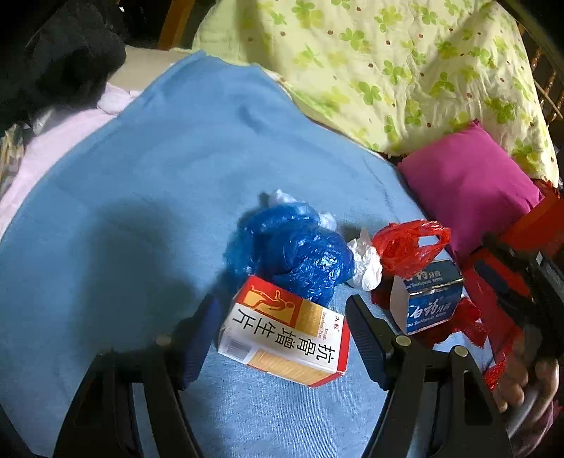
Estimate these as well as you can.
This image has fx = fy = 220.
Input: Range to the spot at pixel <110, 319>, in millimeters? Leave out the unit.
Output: 113
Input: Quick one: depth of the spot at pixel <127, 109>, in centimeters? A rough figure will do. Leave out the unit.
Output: 25
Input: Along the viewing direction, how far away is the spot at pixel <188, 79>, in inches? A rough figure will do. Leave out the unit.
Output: 12
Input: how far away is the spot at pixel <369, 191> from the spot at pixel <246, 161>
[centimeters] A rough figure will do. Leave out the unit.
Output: 23
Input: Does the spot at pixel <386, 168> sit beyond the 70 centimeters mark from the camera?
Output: no
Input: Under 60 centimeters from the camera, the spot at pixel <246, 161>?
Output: yes
